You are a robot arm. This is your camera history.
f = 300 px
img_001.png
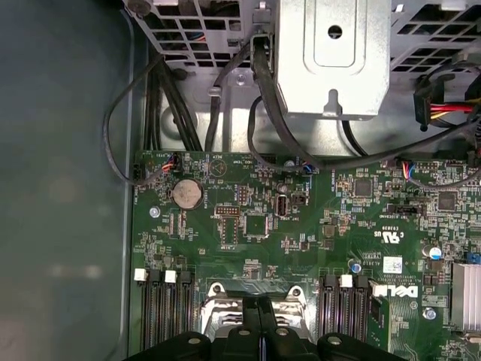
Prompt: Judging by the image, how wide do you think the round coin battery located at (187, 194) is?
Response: ~20 millimetres

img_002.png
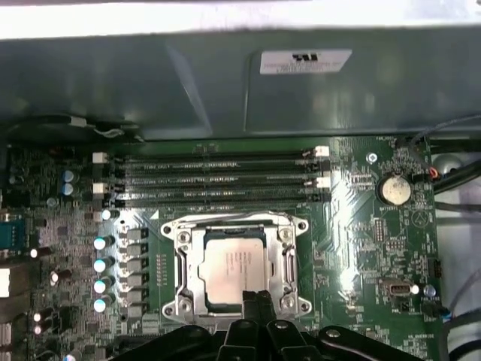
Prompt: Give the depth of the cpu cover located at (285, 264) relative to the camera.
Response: ~201 millimetres

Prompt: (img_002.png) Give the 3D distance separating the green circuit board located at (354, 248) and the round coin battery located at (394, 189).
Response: ~49 millimetres

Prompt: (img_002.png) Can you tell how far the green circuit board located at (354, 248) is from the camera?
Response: ~208 millimetres

